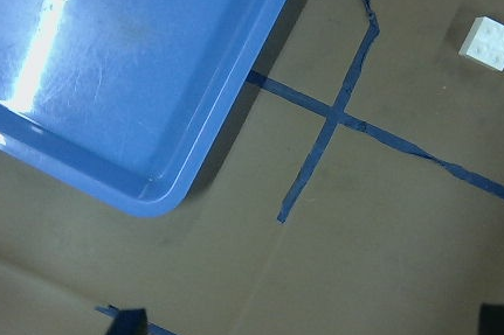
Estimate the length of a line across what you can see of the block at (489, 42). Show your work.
Real size ~ 3.2 cm
Opposite edges: (480, 63), (499, 24)
Size in the image = sqrt((499 - 480)**2 + (63 - 24)**2) = 43 px
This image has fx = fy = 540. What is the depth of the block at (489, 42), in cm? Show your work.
Depth = focal length * real size / size in the image = 540 * 3.2 / 43 = 40.2 cm
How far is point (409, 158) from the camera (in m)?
0.453
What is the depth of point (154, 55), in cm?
44.5
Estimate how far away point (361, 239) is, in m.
0.464
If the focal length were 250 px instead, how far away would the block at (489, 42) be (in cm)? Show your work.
Depth = focal length * real size / size in the image = 250 * 3.2 / 43 = 18.6 cm
